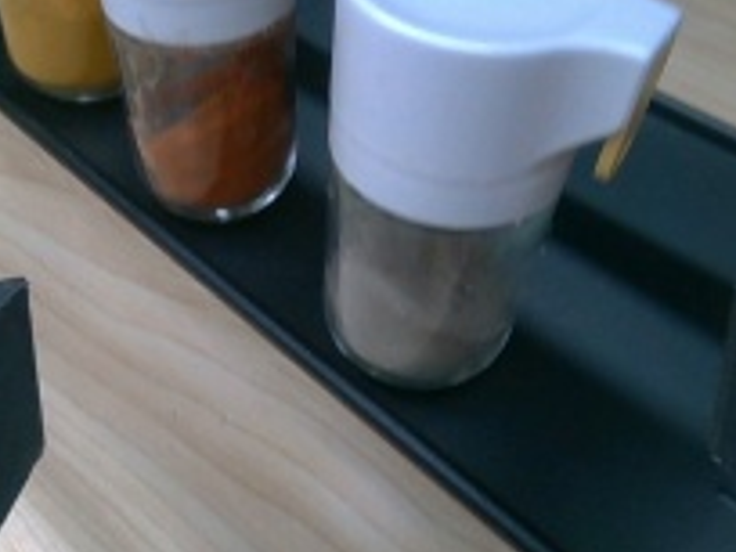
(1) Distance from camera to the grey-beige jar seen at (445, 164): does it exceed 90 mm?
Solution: Yes
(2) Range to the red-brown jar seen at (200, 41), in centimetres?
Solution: 21.7 cm
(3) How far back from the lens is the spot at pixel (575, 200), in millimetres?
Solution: 305 mm
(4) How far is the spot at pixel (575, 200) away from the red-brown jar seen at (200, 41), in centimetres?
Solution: 15.8 cm
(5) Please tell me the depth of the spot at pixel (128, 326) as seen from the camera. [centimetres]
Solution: 27.4 cm
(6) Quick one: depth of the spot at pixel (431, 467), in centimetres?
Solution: 23.0 cm
